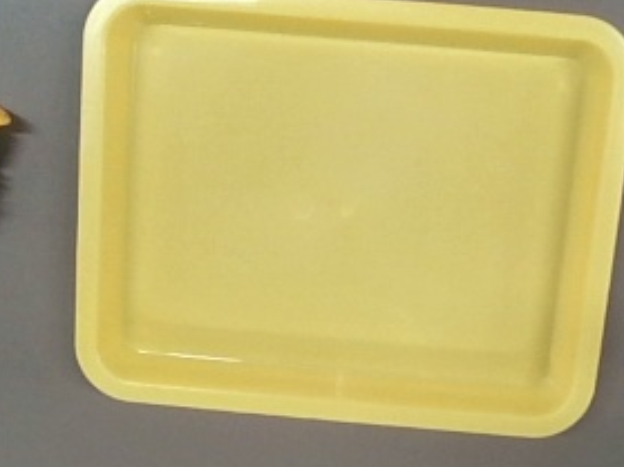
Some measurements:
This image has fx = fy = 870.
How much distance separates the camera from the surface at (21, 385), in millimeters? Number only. 601
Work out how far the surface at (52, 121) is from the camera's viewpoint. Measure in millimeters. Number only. 569
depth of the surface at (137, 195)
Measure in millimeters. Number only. 572
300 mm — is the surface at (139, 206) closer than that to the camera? No.
